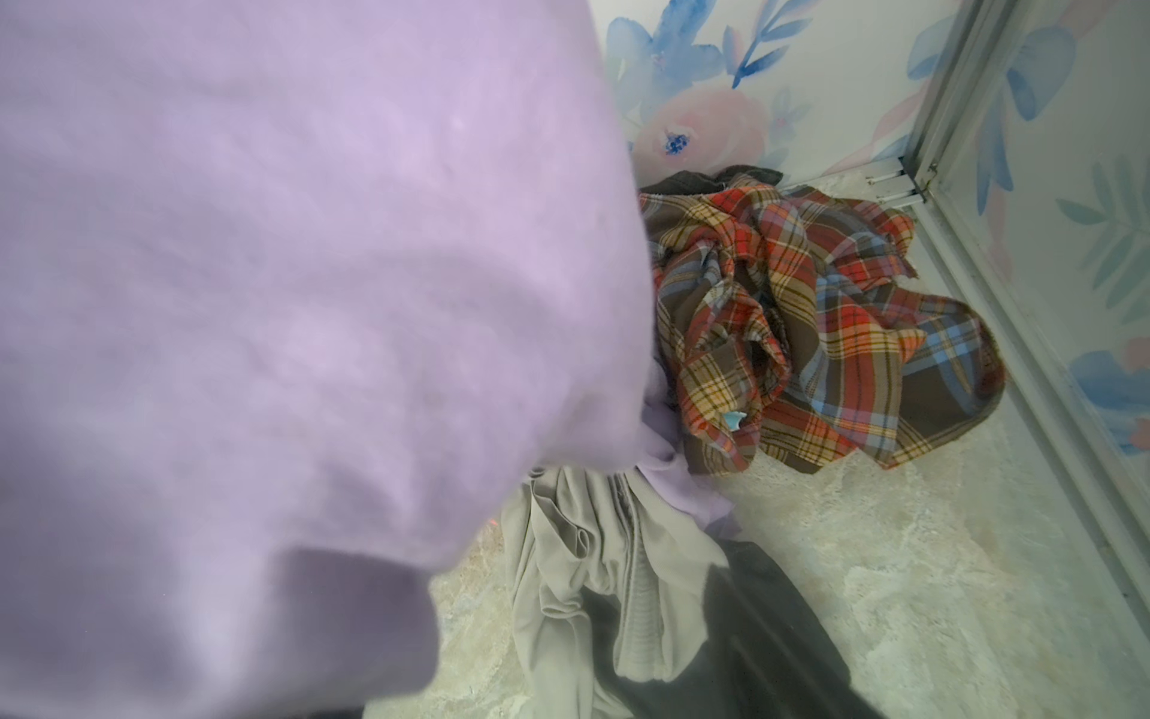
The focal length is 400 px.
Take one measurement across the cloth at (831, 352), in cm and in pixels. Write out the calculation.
True size ~ 26.4 cm
Endpoints: (809, 188), (845, 454)
Size in pixels = sqrt((845 - 809)**2 + (454 - 188)**2) = 268 px
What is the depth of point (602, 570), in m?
0.300
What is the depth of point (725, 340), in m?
0.298
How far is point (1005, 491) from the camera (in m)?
0.296
